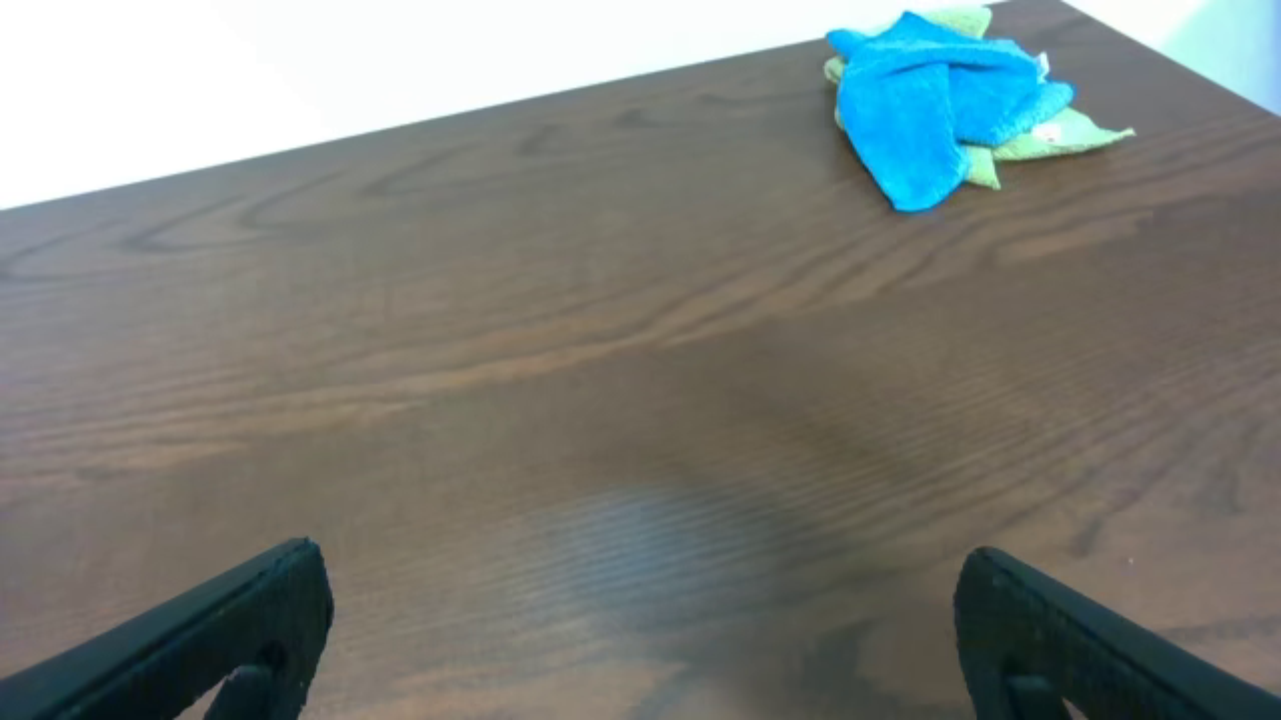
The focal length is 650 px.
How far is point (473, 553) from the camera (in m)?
0.32
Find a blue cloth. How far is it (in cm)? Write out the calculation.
Position in the image: (945, 89)
Opposite edges: (853, 142), (987, 40)
Size in the image = √((987 − 853)² + (142 − 40)²) = 168 px
Physical size ≈ 12.7 cm
Depth = focal length × physical size / size in the image = 650 × 12.7 / 168 = 49.1 cm
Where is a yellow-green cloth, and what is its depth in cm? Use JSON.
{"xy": [1065, 137], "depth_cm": 47.4}
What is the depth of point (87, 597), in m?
0.32
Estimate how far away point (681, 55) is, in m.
0.63
